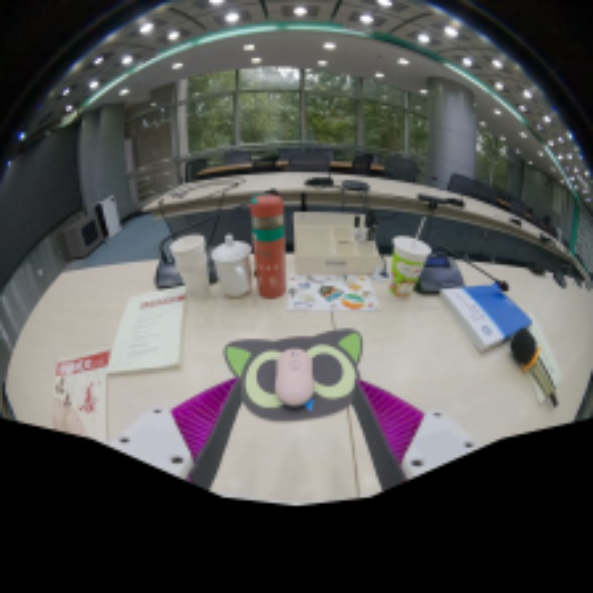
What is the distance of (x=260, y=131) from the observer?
3.85 metres

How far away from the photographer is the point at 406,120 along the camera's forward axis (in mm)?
3685

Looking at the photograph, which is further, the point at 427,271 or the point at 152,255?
the point at 152,255

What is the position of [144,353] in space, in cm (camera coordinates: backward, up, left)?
(-37.2, -11.3, 29.9)

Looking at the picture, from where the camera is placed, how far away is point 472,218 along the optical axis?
4.952 ft

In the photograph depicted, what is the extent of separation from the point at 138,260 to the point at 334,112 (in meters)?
4.60

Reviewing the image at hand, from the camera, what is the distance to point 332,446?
26.8cm

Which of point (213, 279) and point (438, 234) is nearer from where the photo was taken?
point (213, 279)

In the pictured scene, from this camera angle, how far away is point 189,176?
363.2 centimetres

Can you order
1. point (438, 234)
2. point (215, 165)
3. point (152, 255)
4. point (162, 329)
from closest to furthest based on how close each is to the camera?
1. point (162, 329)
2. point (438, 234)
3. point (152, 255)
4. point (215, 165)

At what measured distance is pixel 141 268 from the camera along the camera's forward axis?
2.147ft

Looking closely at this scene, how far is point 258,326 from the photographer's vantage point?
0.46m

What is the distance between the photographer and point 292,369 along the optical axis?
0.34 m

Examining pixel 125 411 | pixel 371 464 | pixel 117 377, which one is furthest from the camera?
pixel 117 377

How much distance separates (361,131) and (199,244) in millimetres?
5196

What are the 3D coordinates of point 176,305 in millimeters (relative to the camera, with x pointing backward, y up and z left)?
(-489, -23, 282)

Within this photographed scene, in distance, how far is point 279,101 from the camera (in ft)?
11.35

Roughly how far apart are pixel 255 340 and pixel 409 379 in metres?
0.29

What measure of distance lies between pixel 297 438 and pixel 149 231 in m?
3.72

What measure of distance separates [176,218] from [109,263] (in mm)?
1447

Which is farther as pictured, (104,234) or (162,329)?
(104,234)

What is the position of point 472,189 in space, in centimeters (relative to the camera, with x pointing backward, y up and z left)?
(-246.4, 163.7, -270.1)

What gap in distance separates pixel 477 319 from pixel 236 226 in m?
1.94
